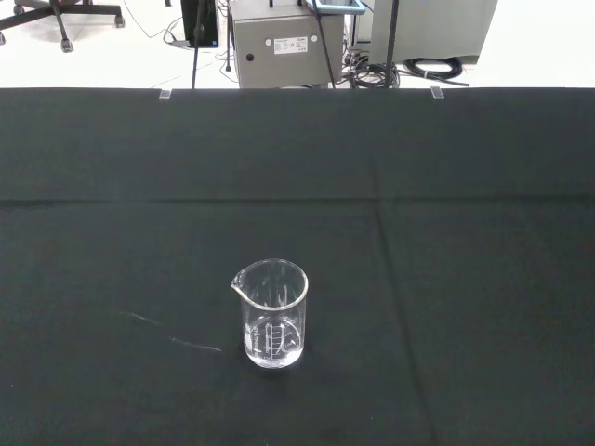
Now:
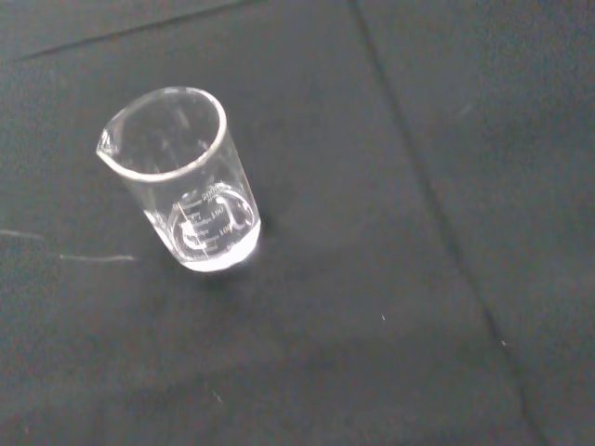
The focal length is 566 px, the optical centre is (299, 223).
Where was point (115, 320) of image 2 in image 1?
[206, 386]
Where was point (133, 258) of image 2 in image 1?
[220, 350]
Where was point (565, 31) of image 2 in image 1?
[506, 268]
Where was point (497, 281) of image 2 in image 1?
[441, 411]
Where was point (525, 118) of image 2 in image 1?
[473, 317]
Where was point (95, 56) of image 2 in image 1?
[206, 210]
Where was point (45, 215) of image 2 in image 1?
[165, 309]
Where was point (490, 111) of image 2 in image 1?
[453, 307]
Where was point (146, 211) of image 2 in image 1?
[247, 323]
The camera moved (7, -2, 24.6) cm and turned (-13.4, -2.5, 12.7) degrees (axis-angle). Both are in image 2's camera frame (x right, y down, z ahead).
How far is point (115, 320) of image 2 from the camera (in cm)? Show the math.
In image 1: (206, 386)
Lens distortion: small
Corrected for the turn = (206, 386) rotated by (13.4, 2.5, -12.7) degrees = (256, 263)
Disparity in x = 256 - 115 = 141 px
Pixels from centre = 256 - 299 = -43 px
Depth = (focal length * move right - pixels from centre * move ahead) / disparity = (566 * 7 - (-43) * 24.6) / 141 = (3962 - (-1057.8)) / 141 = 5019.8 / 141 = 35.6 cm
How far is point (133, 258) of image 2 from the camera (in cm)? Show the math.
In image 1: (220, 350)
Lens distortion: small
Corrected for the turn = (220, 350) rotated by (13.4, 2.5, -12.7) degrees = (261, 227)
Disparity in x = 261 - 133 = 128 px
Pixels from centre = 261 - 299 = -38 px
Depth = (focal length * move right - pixels from centre * move ahead) / disparity = (566 * 7 - (-38) * 24.6) / 128 = (3962 - (-934.8)) / 128 = 4896.8 / 128 = 38.3 cm
